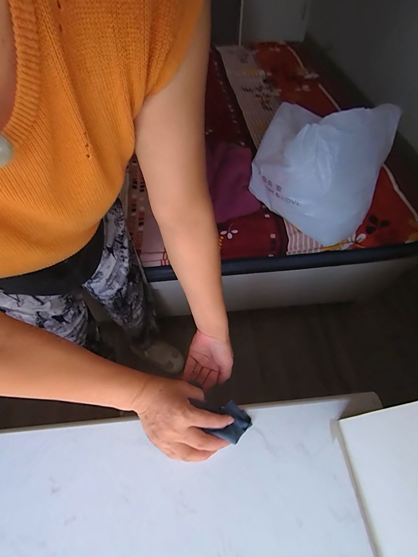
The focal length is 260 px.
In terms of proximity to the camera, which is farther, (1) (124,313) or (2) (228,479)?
(1) (124,313)

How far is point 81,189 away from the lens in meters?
0.252

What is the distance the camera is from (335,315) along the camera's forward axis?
1183mm

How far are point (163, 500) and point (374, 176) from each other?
795mm

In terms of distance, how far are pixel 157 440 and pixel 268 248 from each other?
609mm

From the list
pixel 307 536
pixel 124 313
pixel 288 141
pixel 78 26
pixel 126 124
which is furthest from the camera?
pixel 124 313

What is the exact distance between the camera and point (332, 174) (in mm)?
640

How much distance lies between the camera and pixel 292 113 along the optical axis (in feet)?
2.506

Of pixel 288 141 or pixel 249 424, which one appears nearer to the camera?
pixel 249 424

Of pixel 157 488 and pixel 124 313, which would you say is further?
pixel 124 313

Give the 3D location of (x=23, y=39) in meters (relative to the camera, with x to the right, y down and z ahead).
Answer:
(-0.104, -0.135, 0.148)

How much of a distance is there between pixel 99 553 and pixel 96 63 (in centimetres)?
52.4

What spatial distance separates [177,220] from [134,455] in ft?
1.147

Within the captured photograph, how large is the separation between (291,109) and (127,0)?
74.5 centimetres

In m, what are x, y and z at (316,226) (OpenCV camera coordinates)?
(0.300, -0.145, 0.735)

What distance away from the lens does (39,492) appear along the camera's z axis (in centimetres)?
37.2

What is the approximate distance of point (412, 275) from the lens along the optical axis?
94.1 cm

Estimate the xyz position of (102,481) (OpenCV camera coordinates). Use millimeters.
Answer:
(-152, 289, 375)

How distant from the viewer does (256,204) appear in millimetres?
868

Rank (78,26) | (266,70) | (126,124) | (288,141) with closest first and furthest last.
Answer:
(78,26), (126,124), (288,141), (266,70)

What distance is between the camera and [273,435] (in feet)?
1.324

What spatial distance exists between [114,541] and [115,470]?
0.249ft

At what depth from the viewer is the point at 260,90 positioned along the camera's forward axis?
1.330 metres
